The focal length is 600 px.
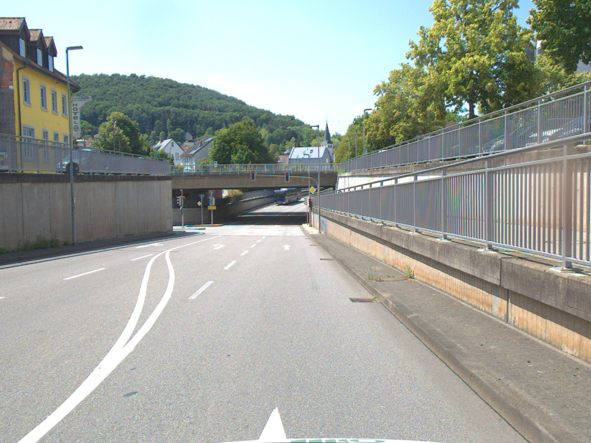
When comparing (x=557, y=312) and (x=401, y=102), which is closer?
(x=557, y=312)

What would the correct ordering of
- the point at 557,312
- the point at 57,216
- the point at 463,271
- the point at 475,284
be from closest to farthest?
the point at 557,312, the point at 475,284, the point at 463,271, the point at 57,216

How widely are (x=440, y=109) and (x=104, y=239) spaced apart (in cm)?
1921

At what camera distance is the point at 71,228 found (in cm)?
2719

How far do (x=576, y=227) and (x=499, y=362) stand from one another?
5.07 ft

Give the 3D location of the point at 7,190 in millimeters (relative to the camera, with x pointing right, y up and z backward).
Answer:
(-10078, 1030, -21092)

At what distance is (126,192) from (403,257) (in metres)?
25.6

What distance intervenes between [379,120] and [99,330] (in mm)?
41262

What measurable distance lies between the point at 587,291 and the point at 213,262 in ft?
47.3

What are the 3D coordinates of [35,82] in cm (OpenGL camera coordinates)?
(-1871, 954, -4318)

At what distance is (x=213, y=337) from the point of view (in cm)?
766

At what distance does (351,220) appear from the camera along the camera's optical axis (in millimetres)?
25384

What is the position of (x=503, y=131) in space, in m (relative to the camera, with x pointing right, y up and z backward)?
(6.24, 2.57, -17.77)

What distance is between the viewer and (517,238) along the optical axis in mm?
7514

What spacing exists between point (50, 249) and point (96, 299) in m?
14.3

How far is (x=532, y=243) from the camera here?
7.07m

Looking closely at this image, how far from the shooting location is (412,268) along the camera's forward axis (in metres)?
13.3

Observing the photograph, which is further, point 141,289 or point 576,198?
point 141,289

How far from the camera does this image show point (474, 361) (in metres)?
5.78

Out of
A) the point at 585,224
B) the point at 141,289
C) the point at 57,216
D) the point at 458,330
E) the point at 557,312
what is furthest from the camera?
the point at 57,216

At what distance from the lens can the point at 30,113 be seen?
4212 cm

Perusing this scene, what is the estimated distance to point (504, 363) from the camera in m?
5.68

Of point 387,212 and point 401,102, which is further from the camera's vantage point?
point 401,102
